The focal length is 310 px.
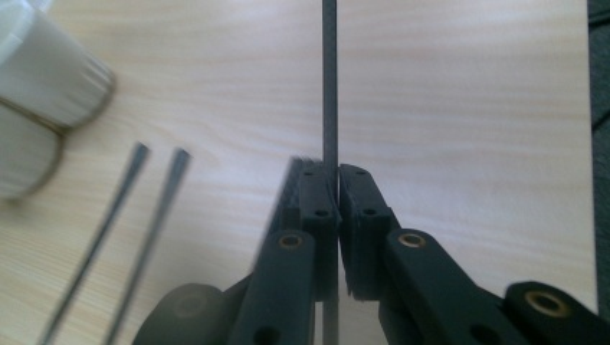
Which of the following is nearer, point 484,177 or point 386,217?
point 386,217

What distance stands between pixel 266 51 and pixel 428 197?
0.148 m

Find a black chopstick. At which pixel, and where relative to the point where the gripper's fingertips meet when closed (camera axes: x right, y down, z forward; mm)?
[330, 79], offset (0, -39, -2)

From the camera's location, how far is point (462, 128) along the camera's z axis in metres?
0.164

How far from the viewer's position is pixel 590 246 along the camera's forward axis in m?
0.131

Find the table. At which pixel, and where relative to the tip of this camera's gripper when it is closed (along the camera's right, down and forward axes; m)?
(468, 108), offset (0.079, -0.040, 0.055)

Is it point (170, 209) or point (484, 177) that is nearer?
point (484, 177)

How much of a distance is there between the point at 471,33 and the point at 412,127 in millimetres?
70

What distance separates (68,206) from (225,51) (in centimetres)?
15.7

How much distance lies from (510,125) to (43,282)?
290mm

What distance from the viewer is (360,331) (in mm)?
142

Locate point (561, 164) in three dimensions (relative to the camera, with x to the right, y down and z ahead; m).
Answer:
(0.121, -0.003, 0.145)

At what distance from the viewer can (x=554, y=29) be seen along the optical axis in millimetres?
171

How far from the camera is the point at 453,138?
0.163 metres

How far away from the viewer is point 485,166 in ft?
0.505

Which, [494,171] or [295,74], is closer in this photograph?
[494,171]

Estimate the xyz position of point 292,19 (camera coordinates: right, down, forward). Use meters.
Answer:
(-0.008, -0.110, 0.226)

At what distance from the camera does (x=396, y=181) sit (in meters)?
0.163

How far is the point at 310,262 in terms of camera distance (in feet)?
0.202
